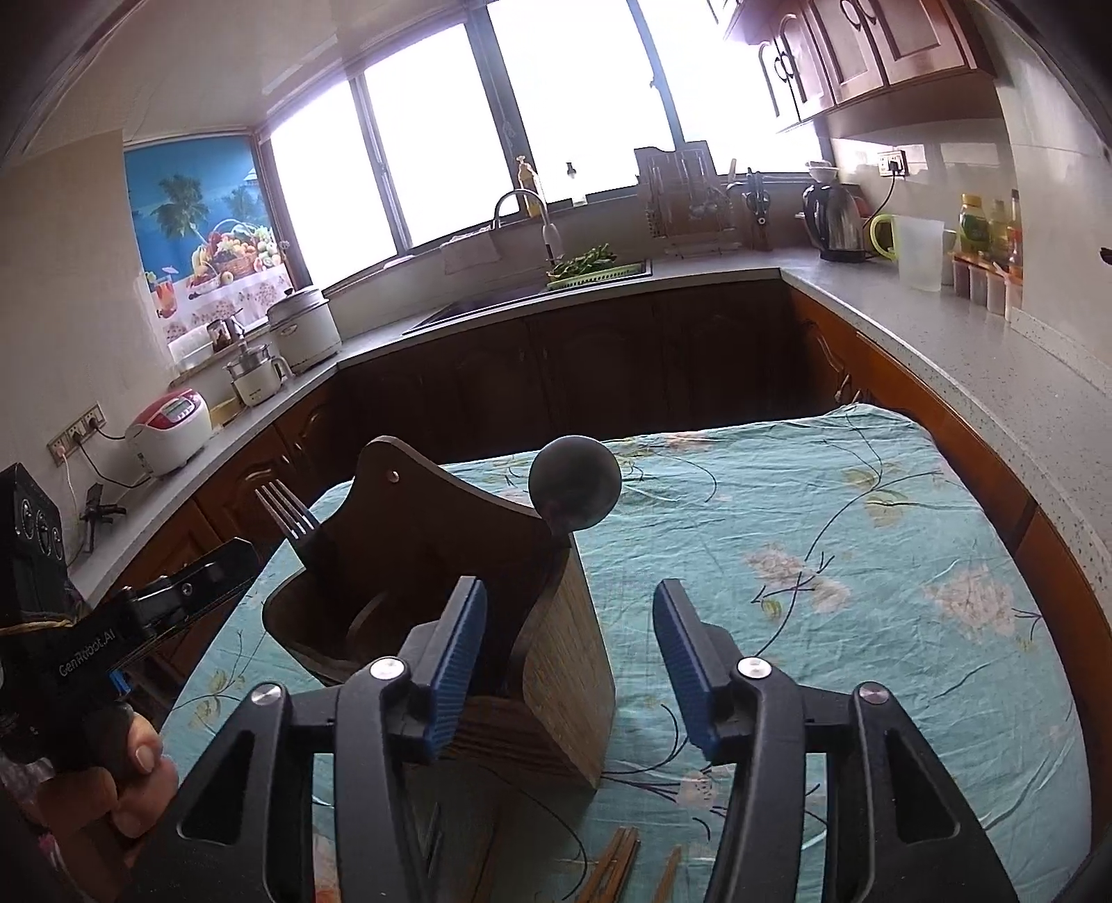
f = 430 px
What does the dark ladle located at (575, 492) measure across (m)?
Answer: 0.036 meters
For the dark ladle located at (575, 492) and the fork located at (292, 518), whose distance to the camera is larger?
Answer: The fork
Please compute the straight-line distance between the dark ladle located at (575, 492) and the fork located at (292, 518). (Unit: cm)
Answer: 15.6 centimeters
